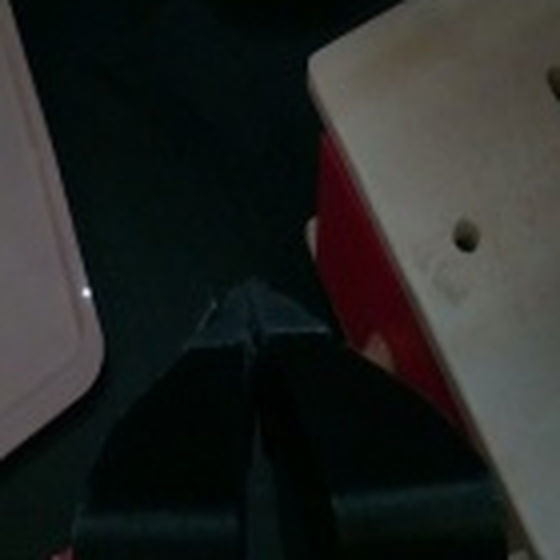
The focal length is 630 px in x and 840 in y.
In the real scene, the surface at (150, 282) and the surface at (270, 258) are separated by 7 cm, point to point.
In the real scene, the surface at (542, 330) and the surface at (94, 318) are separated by 23 cm, point to point.
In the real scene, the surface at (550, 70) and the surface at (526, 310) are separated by 8 cm, point to point.
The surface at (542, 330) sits 21 cm from the camera.
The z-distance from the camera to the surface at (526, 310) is 21 cm.
